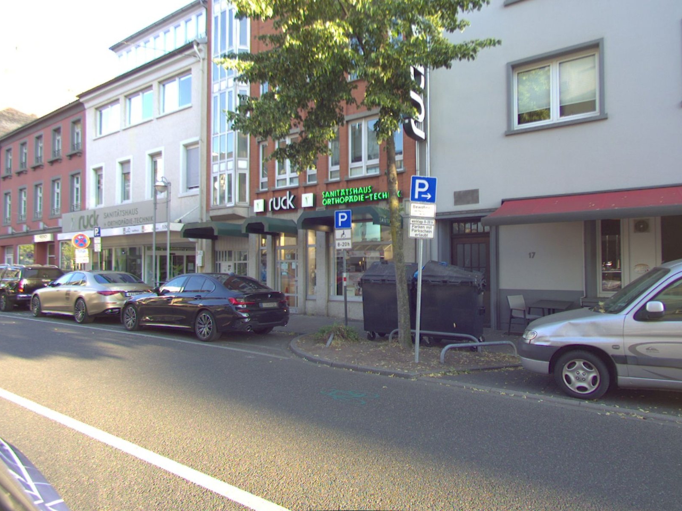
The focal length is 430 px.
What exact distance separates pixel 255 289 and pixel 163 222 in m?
8.27

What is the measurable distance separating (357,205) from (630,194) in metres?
6.70

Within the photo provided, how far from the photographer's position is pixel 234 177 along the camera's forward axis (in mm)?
14829

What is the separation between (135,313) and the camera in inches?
410

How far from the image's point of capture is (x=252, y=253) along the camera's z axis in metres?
14.7

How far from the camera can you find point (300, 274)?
527 inches

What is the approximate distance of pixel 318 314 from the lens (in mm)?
12938

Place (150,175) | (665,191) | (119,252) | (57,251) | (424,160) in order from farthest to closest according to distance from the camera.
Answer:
(57,251), (119,252), (150,175), (424,160), (665,191)

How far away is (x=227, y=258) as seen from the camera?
1567 cm

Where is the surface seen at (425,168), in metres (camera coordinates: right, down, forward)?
(2.22, -2.24, 11.14)

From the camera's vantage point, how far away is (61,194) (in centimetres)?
2356

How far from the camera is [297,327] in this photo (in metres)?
11.3

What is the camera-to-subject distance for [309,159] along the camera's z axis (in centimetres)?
763

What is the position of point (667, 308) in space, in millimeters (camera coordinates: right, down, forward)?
(3451, 544, 4367)

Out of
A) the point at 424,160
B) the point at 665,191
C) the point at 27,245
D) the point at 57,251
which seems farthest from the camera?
the point at 27,245

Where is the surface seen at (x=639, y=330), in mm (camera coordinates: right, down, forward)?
(3276, 805, 4545)

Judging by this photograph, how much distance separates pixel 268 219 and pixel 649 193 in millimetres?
9355

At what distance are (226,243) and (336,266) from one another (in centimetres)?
475

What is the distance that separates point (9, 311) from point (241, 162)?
1056 cm

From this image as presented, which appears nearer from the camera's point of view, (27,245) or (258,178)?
(258,178)

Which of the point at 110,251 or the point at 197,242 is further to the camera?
the point at 110,251

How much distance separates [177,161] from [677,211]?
16.6 metres

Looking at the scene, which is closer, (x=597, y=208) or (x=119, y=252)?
(x=597, y=208)
